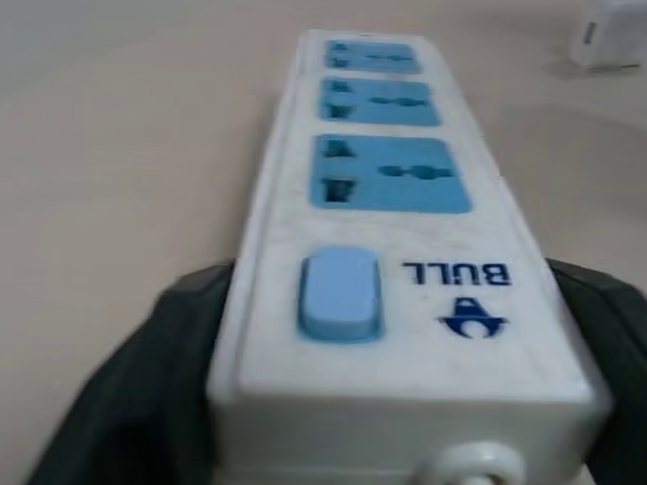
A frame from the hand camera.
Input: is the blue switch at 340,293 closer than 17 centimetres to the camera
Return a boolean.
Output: true
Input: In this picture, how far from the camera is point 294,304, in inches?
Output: 3.2 inches
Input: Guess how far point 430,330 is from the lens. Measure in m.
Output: 0.077 metres
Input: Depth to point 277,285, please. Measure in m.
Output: 0.085 metres
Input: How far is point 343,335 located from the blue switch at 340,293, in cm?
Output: 0.7 centimetres
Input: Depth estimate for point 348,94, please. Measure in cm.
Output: 15.6 centimetres
